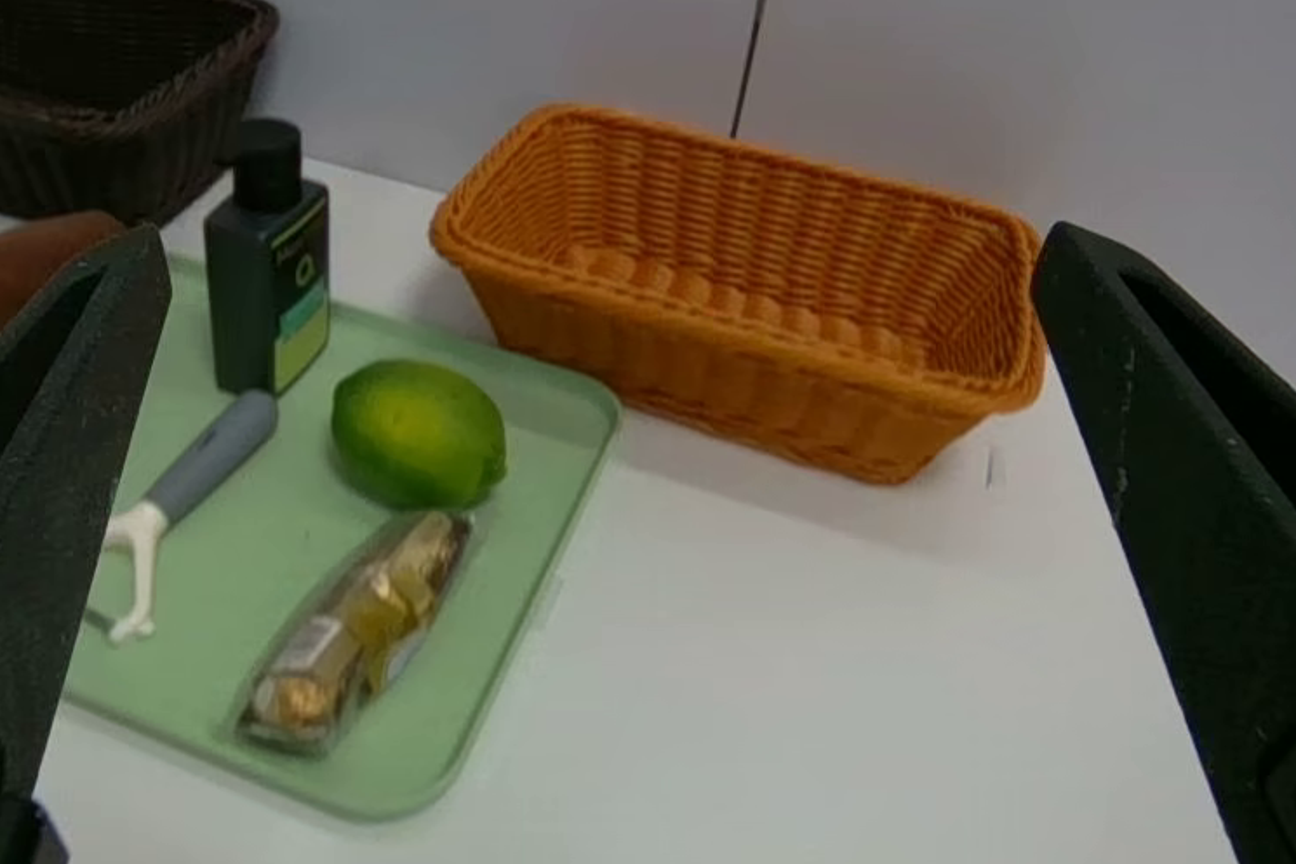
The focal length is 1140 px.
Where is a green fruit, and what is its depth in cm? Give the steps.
Location: (416, 421)
Endpoints: (333, 434), (505, 434)
Size in pixels = 505 - 333 = 172 px
Physical size ≈ 7.4 cm
Depth = focal length * physical size / size in pixels = 1140 * 7.4 / 172 = 49.0 cm
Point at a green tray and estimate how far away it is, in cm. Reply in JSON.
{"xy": [277, 525], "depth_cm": 50.2}
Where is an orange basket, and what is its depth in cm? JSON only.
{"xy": [788, 299], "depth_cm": 67.2}
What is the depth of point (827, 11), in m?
0.606
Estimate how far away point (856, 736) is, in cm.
43.6
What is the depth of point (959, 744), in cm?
43.7
